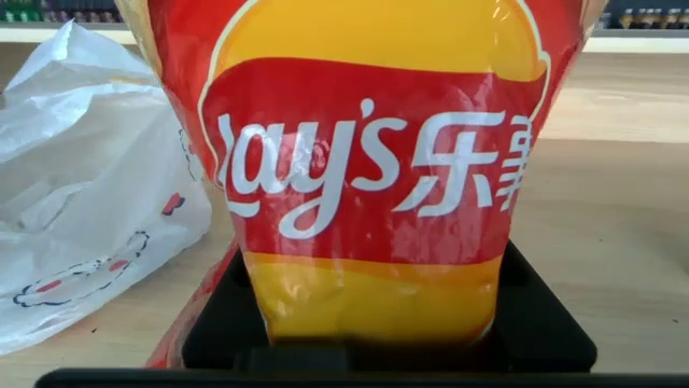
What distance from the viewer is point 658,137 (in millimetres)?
576

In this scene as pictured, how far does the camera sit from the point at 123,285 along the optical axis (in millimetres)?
287

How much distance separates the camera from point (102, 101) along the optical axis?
35.6cm

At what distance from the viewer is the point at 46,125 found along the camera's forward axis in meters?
0.35

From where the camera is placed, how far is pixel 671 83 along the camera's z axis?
0.53 metres

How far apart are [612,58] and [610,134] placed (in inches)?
4.99

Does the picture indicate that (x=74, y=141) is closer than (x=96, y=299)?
No

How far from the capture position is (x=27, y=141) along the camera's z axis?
341 millimetres

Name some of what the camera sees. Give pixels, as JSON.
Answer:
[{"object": "chip bag", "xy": [366, 182]}]

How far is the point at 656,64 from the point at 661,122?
0.10 meters

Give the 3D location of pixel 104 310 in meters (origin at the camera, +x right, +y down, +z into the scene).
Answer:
(-0.191, 0.093, 0.277)

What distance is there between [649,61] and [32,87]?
775mm

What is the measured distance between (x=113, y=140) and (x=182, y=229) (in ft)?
0.45

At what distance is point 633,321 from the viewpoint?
10.14 inches

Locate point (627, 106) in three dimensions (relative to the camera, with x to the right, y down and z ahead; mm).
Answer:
(445, -139, 551)

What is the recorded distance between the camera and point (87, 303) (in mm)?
267
